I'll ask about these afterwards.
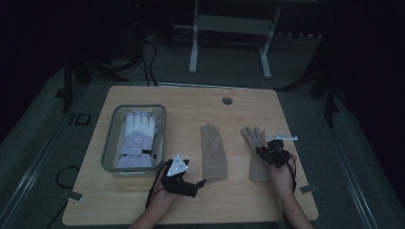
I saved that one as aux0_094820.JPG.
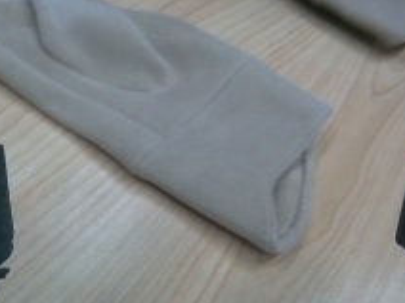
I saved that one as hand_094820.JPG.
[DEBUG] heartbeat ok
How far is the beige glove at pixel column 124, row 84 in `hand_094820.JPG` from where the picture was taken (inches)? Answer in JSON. {"estimate_in": 7.5}
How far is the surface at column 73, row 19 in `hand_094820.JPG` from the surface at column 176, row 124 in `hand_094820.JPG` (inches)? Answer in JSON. {"estimate_in": 3.1}
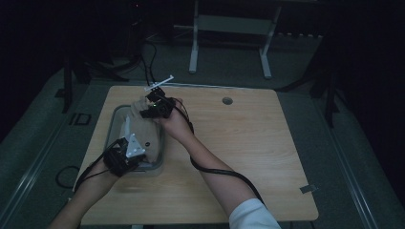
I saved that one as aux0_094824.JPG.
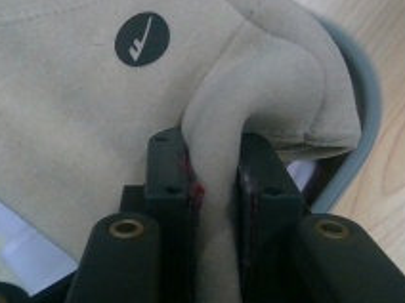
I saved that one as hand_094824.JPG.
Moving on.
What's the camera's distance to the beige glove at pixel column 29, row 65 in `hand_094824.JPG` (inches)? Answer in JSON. {"estimate_in": 5.6}
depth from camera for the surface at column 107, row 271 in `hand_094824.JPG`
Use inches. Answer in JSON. {"estimate_in": 2.4}
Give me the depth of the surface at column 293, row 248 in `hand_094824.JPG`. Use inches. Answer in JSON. {"estimate_in": 2.9}
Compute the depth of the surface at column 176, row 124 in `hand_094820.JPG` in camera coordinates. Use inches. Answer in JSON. {"estimate_in": 7.1}
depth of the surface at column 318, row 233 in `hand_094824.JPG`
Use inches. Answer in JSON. {"estimate_in": 2.9}
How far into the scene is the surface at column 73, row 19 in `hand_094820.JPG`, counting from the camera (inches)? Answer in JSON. {"estimate_in": 8.0}
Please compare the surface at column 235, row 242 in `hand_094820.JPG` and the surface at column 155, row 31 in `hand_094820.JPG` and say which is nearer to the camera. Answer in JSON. {"estimate": "surface at column 235, row 242 in `hand_094820.JPG`"}
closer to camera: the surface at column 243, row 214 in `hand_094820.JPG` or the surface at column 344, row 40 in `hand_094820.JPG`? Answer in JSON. {"estimate": "surface at column 243, row 214 in `hand_094820.JPG`"}
